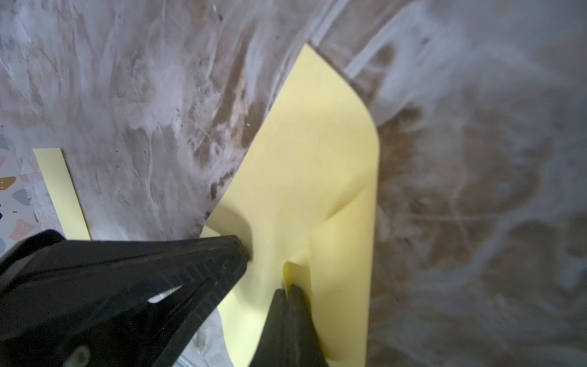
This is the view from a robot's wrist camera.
Which lies at a shorter distance from the camera: point (94,300) or point (507,89)?
=> Point (507,89), by the look of it.
camera to point (515,92) distance pls
(in cm)
=> The camera is 4.6 cm from point (515,92).
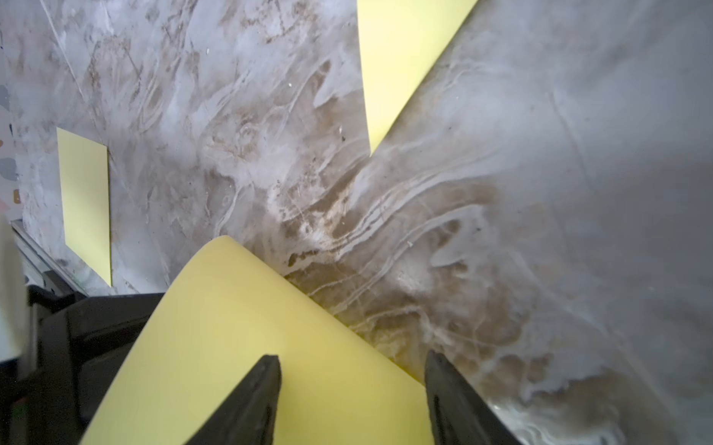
camera to point (181,164) distance pls
(in cm)
=> The camera is 19.5 cm from point (181,164).
